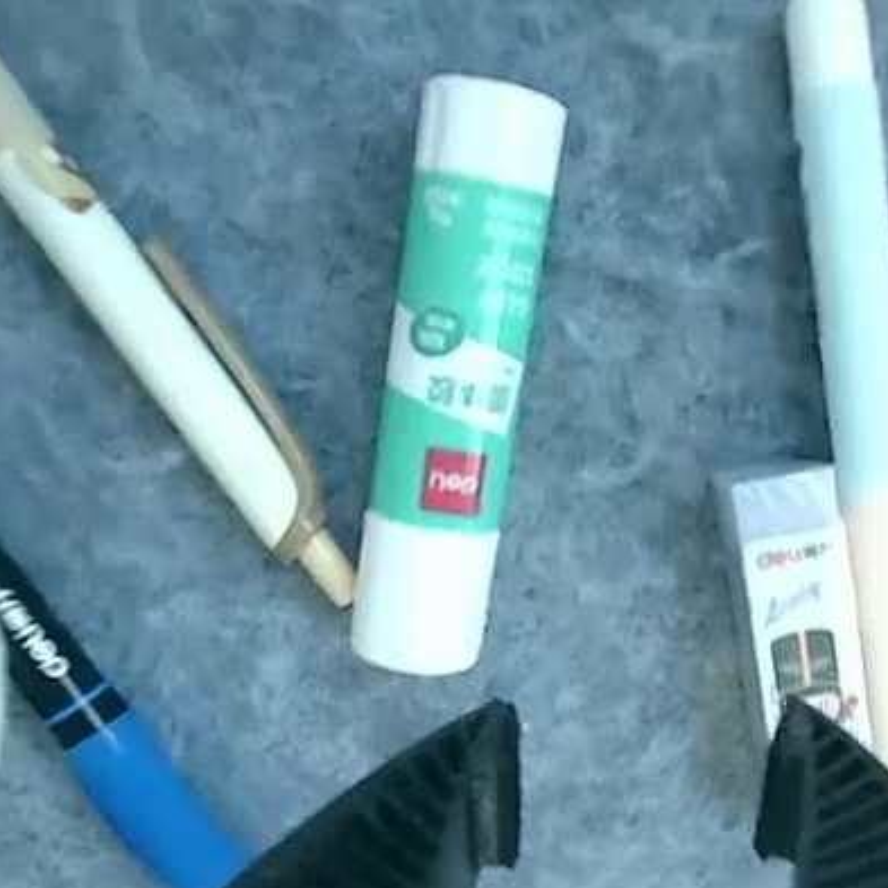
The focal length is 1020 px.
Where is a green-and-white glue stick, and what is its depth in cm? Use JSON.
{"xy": [459, 371], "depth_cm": 13.8}
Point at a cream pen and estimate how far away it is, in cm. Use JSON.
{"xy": [118, 272], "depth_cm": 14.3}
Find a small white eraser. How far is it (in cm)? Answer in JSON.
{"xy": [794, 602], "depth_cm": 15.1}
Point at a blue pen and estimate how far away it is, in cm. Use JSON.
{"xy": [37, 654], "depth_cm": 15.4}
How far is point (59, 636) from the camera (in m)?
0.155
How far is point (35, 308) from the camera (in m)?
0.153
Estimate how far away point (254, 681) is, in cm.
16.6
